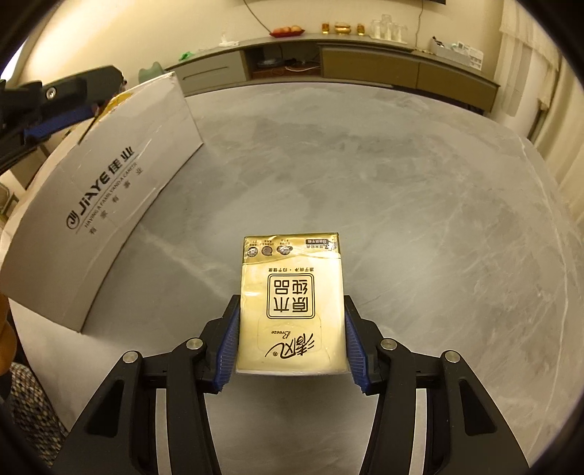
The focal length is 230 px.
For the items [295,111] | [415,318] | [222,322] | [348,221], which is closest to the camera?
[222,322]

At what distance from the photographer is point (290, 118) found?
29.5cm

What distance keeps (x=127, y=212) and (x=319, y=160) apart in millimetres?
222

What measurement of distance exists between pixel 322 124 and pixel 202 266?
239 millimetres

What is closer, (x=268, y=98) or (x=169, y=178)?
(x=169, y=178)

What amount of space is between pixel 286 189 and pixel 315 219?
4.6cm

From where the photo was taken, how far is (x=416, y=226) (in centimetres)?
17.7

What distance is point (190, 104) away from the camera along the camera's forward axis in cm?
41.1

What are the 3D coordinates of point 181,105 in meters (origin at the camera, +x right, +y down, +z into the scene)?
(-0.135, -0.171, 0.222)

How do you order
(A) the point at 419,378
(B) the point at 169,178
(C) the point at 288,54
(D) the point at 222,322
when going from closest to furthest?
(A) the point at 419,378 < (D) the point at 222,322 < (B) the point at 169,178 < (C) the point at 288,54

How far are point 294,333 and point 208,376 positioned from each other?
0.046 meters

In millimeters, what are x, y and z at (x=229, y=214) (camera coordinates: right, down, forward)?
(-57, -27, 210)

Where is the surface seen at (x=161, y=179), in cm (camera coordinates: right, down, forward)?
(-15.7, -7.7, 23.7)

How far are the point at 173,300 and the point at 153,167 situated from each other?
0.158 meters

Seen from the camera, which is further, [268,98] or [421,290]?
[268,98]

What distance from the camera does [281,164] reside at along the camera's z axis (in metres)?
0.238

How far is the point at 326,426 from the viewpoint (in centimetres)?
10.9

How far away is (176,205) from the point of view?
22.9cm

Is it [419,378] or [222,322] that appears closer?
[419,378]

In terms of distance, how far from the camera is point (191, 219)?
0.702 feet

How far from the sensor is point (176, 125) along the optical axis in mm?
229

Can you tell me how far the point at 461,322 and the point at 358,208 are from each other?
0.440 feet

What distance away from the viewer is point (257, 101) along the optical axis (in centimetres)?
34.8
